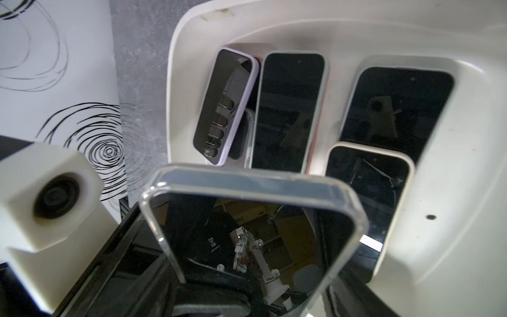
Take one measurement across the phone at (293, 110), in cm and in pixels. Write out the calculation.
Real span ≈ 7.7 cm
Opposite edges: (256, 106), (319, 114)
Apparent span = √((319 - 256)² + (114 - 106)²) = 64 px
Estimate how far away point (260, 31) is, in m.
0.213
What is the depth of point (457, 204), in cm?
16.4
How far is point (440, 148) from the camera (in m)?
0.163
